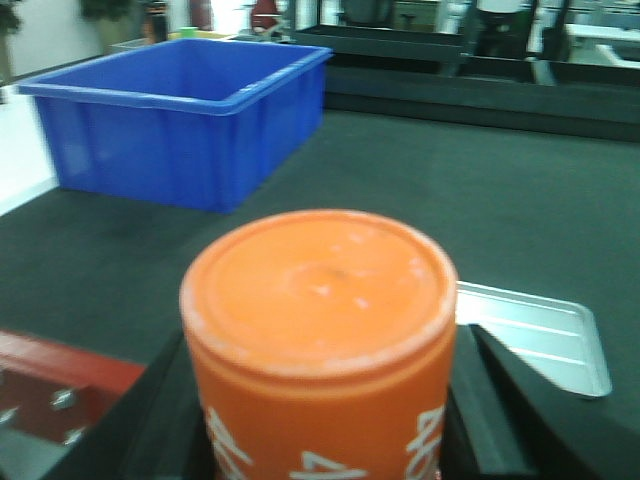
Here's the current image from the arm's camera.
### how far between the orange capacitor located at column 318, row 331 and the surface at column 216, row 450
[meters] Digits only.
0.06

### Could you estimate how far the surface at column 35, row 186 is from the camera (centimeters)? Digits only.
88

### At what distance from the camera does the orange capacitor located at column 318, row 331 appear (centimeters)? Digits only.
7

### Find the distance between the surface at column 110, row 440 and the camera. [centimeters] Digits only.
8

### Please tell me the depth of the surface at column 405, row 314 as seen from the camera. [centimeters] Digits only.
8

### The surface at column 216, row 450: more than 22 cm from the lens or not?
nope

